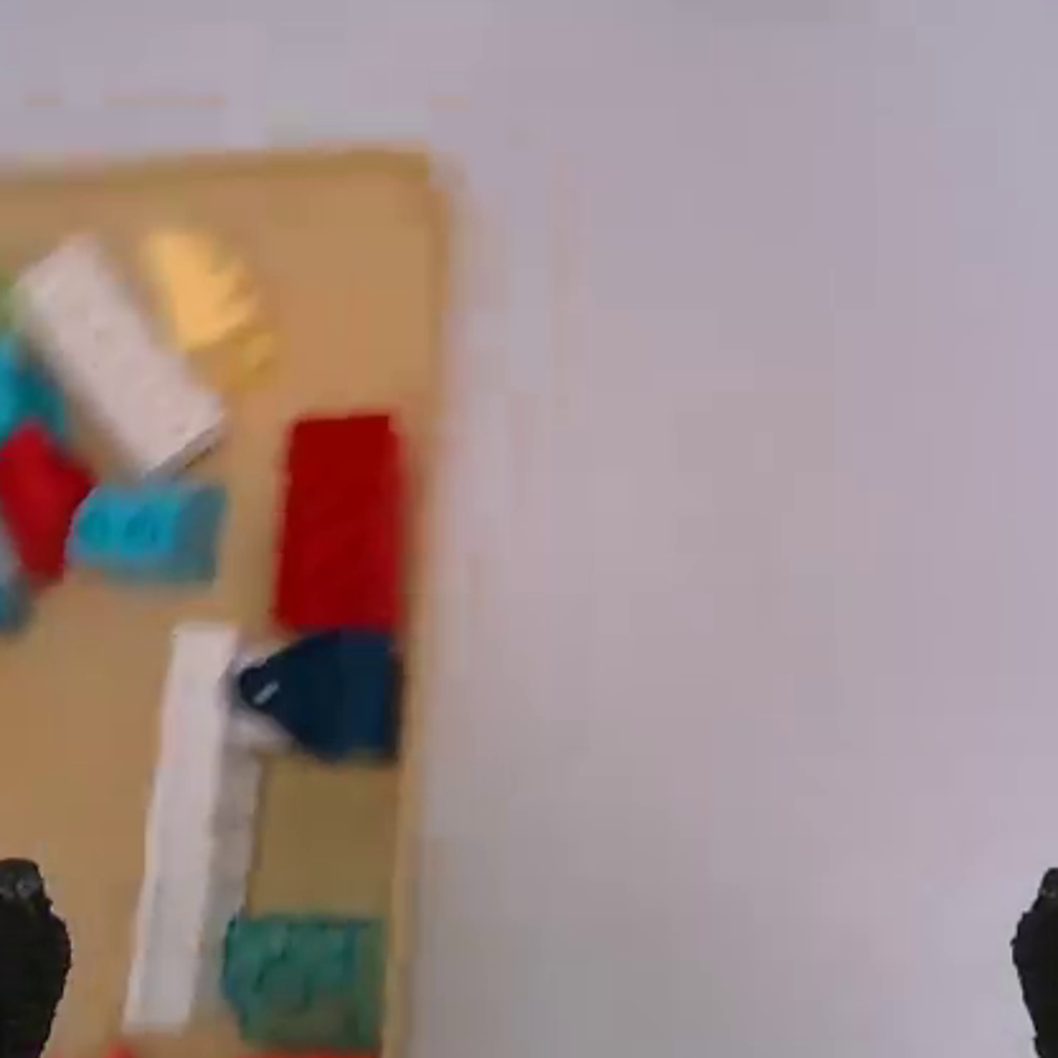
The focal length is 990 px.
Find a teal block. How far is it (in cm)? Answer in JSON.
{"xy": [303, 978], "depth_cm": 23.7}
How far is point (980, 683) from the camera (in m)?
0.267
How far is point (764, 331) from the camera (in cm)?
30.9
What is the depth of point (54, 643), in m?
0.299
